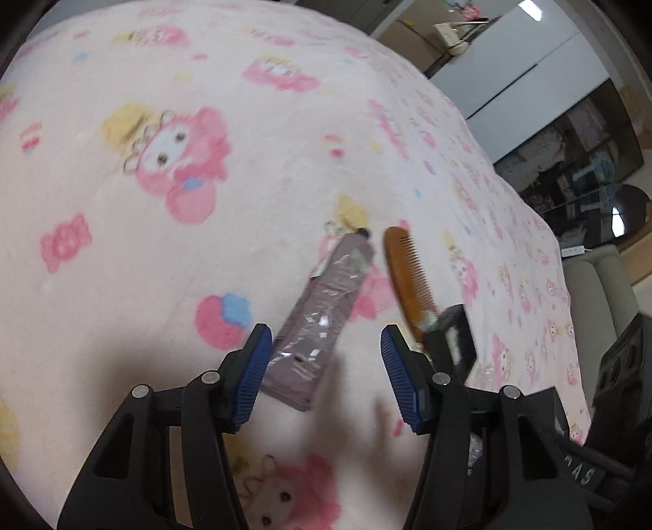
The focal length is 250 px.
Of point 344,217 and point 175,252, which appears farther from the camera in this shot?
point 344,217

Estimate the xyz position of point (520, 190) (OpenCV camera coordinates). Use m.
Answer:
(1.546, -0.597, 1.457)

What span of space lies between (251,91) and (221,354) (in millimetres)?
206

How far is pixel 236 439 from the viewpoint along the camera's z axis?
9.2cm

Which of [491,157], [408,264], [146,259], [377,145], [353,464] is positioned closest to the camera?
[146,259]

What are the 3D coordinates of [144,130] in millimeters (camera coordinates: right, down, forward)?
(-112, -84, 108)

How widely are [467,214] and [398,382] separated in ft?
1.30

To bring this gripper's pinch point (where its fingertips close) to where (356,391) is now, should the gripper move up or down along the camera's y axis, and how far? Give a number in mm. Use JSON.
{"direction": "down", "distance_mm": 43}

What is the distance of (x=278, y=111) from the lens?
0.596 ft

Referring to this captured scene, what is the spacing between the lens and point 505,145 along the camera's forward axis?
1.30 metres

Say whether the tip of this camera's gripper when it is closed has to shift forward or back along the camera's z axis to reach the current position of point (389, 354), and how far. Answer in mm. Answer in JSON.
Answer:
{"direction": "back", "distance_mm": 29}

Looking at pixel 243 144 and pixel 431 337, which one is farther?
pixel 431 337

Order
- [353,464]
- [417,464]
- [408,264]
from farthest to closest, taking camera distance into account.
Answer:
[408,264]
[417,464]
[353,464]

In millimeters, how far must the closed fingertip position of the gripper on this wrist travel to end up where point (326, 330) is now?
15

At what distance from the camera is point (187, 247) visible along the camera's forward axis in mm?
112

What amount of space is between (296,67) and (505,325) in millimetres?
482

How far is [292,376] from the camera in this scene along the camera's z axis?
4.81 inches

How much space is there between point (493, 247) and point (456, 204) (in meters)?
0.14

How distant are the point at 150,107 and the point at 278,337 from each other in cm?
17.4

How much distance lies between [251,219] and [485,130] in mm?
1910

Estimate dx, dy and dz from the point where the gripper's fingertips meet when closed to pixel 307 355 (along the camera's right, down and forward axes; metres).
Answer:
(-0.009, 0.014, 0.001)

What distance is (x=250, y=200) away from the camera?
14.4 centimetres

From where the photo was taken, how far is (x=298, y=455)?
10.4 centimetres

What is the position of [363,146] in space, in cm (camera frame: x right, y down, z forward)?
(4.0, -12.2, 23.2)

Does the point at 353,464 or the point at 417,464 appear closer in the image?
the point at 353,464

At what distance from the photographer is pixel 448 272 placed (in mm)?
266

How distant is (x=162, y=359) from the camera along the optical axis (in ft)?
0.28
